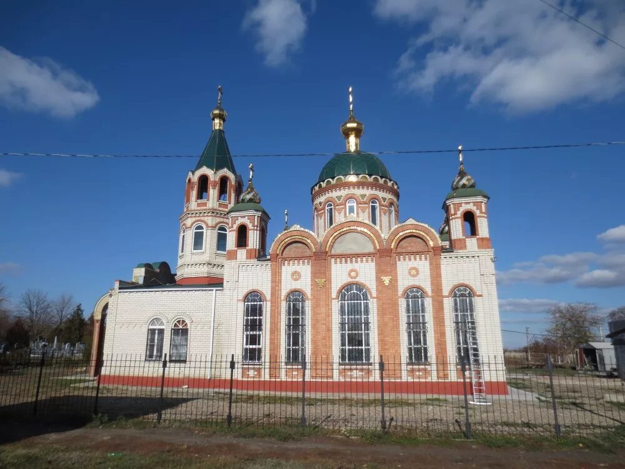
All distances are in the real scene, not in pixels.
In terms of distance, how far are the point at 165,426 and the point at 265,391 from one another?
30.8 ft

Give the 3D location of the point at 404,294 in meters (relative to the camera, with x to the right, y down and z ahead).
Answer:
(4.57, 2.96, 20.55)

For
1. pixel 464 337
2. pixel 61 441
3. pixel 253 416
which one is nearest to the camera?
pixel 61 441

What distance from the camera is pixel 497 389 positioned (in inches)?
731

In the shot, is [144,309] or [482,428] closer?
[482,428]

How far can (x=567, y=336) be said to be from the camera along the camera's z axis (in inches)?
2106

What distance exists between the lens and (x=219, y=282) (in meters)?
24.4

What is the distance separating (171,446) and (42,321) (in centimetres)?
7083

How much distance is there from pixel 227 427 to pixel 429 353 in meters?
11.5

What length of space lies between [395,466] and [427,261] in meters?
13.5

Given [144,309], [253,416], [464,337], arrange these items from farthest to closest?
1. [144,309]
2. [464,337]
3. [253,416]

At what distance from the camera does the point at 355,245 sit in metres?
21.8

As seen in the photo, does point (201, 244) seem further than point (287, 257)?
Yes

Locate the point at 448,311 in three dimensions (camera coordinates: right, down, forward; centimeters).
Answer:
(654, 372, 1997)

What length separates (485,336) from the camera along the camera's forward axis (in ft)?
63.4

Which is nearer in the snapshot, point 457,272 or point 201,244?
point 457,272

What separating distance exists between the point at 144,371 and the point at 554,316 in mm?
56098

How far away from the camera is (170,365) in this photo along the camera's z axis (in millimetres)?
22016

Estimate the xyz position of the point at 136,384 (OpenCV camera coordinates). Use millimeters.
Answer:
(-9284, 7898, 21891)

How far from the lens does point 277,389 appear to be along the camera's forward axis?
20266 millimetres

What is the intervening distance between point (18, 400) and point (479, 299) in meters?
20.2

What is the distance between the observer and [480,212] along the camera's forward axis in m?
21.4

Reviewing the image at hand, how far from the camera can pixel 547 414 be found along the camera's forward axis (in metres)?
13.3
